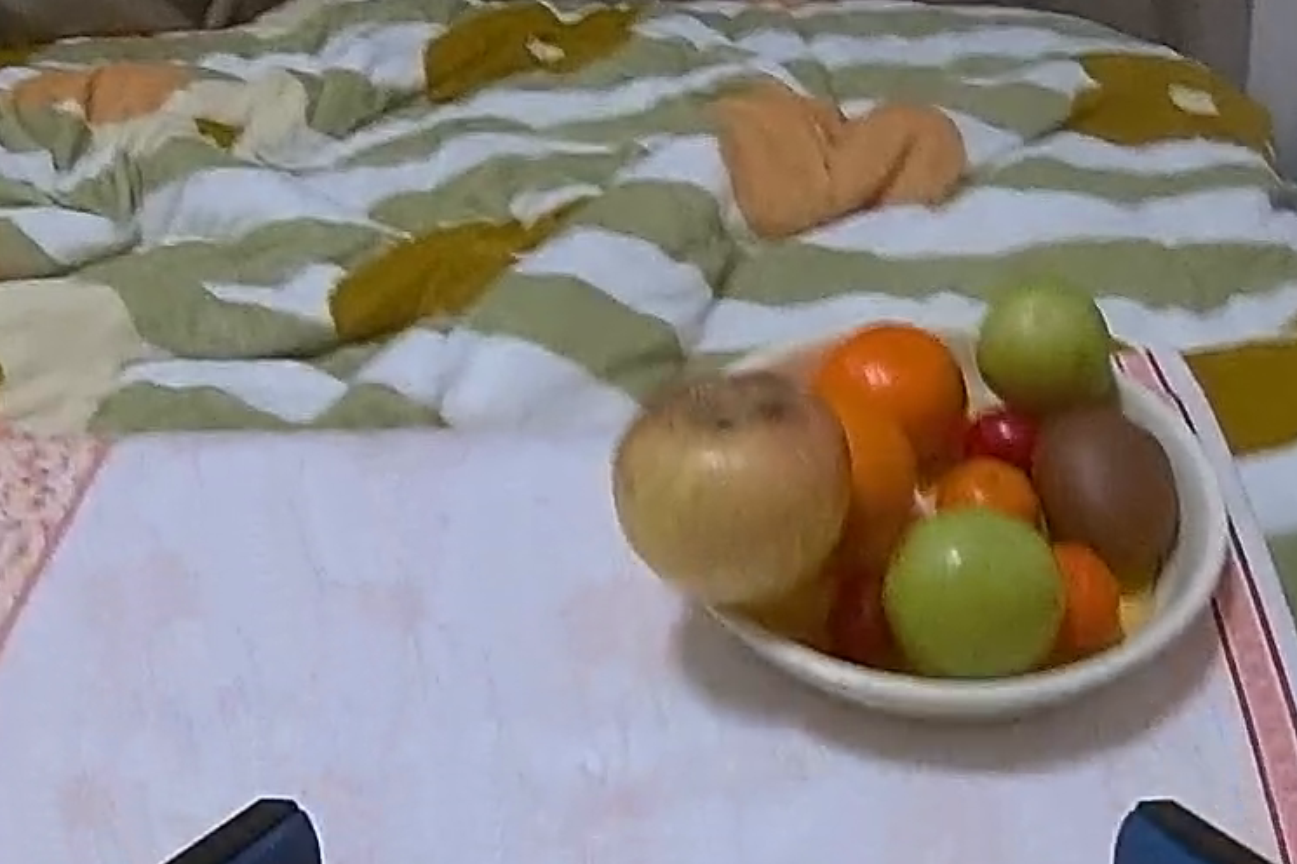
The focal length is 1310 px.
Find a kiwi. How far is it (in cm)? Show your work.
Position in the image: (1101, 478)
Edges: (1037, 437), (1177, 538)
Apparent size = √((1177 − 1037)² + (538 − 437)²) = 173 px
Real size ≈ 6.1 cm
Depth = focal length × real size ÷ apparent size = 1310 × 6.1 ÷ 173 = 46.2 cm
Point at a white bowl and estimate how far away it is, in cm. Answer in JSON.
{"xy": [1188, 579], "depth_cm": 41.3}
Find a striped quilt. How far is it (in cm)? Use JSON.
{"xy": [75, 234], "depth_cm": 103.6}
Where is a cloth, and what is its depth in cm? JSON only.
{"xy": [423, 641], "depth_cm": 44.3}
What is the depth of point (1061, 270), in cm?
93.7
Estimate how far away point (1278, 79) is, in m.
1.304
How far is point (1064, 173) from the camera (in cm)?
103.9
